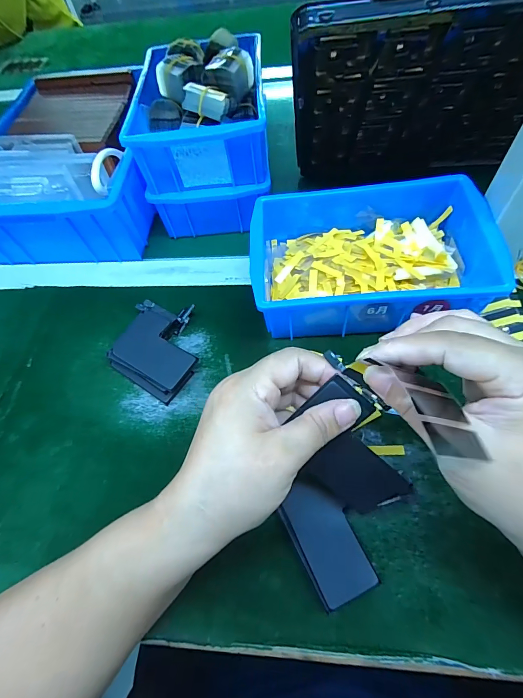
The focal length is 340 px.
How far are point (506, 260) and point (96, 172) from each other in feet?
1.31

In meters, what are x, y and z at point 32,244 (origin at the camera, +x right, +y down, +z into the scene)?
(-0.257, -0.118, 0.388)

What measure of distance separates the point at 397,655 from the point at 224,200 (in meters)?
0.40

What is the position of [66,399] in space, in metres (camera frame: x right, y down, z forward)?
(-0.180, 0.046, 0.317)

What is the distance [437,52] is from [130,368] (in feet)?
1.12

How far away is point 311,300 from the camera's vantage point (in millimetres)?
281

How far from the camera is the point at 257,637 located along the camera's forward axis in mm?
218

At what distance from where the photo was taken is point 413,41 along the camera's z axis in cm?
23.4

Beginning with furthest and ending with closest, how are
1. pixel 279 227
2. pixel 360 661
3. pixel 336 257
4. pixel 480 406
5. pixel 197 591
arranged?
pixel 279 227 → pixel 336 257 → pixel 197 591 → pixel 360 661 → pixel 480 406

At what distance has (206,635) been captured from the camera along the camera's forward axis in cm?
22.0

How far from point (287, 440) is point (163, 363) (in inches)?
6.79

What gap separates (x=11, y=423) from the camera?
0.31 m

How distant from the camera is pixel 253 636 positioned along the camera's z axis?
0.22 metres

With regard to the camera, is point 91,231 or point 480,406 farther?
point 91,231

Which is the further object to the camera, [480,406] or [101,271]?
[101,271]

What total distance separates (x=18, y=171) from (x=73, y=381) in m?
0.24

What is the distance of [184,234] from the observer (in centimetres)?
40.8

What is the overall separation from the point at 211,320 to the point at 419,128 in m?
0.29

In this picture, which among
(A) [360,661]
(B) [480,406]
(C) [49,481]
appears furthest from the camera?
(C) [49,481]

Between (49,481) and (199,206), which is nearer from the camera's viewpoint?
(49,481)

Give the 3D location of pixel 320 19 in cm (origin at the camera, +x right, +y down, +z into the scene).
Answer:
(3.6, -20.4, 21.3)

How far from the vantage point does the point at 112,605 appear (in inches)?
6.27

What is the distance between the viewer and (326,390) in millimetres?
193
